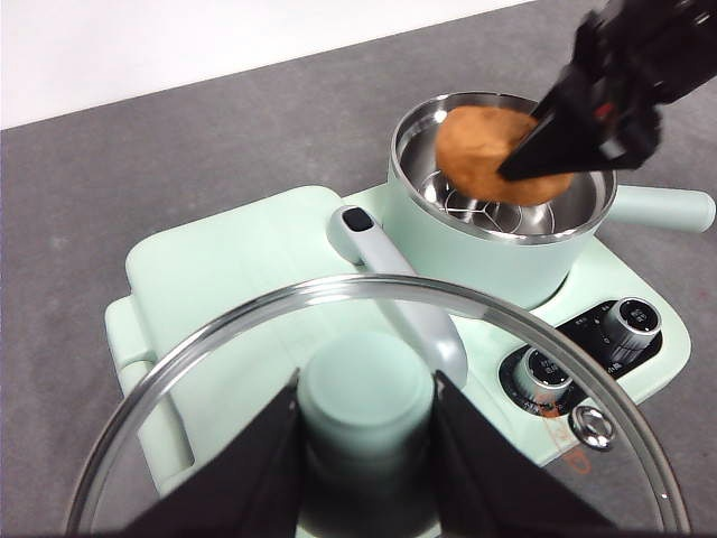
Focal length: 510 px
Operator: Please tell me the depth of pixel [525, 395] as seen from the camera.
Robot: 13.0 in
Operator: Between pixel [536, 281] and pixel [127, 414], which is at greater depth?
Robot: pixel [536, 281]
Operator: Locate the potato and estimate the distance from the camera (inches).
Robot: [483, 151], 13.6 in
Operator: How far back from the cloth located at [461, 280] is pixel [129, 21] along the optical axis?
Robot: no cloth visible
